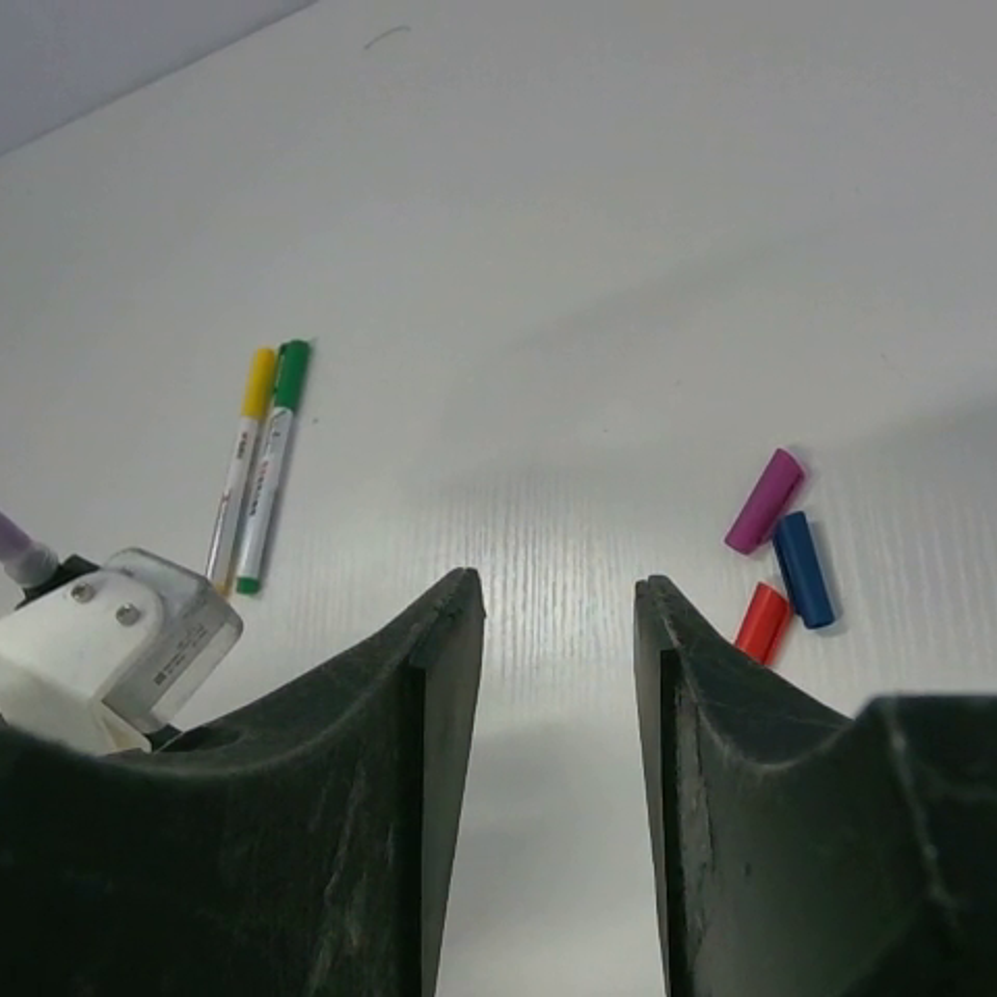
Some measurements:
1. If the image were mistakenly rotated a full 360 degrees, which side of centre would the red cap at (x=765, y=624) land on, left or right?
right
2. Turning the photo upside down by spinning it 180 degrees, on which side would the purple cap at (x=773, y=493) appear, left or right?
left
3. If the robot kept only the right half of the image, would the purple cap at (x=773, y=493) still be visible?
yes
